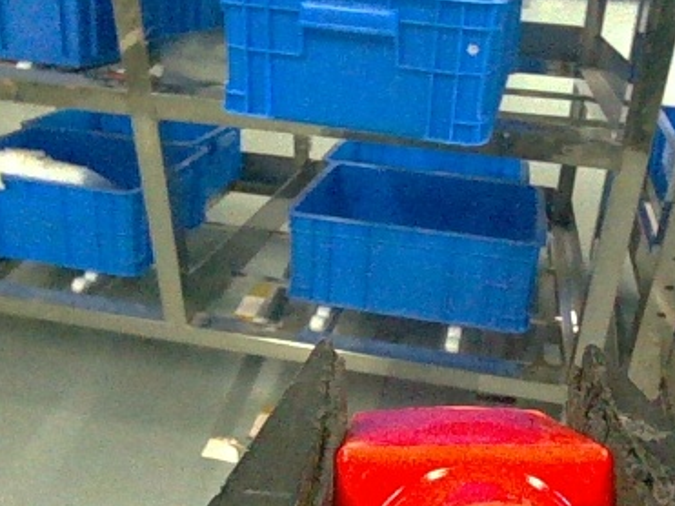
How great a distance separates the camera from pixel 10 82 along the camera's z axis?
3.419 feet

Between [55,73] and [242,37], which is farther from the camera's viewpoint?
[55,73]

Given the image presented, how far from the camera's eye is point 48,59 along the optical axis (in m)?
1.088

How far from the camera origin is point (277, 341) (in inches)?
47.73

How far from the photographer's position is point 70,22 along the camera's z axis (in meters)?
1.056

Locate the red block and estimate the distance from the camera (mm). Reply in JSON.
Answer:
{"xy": [472, 505], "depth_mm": 71}

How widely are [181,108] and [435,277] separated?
0.491 meters

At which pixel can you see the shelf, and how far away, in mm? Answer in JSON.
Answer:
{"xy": [157, 206], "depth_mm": 1108}

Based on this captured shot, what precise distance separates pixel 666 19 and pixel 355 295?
0.680 metres

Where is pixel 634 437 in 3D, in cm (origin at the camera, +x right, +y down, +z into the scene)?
(3.1, 1.9, 7.5)

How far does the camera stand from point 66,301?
1.307m

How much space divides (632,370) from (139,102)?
821mm

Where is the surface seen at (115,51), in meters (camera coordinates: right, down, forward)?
(-0.343, -0.312, 1.138)

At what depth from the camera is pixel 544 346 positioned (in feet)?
4.077

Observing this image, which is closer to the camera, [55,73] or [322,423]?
[322,423]

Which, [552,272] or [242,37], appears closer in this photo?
[242,37]

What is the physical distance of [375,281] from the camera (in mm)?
1240

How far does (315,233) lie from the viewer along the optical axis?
48.21 inches

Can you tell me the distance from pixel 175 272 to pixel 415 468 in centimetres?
112.6
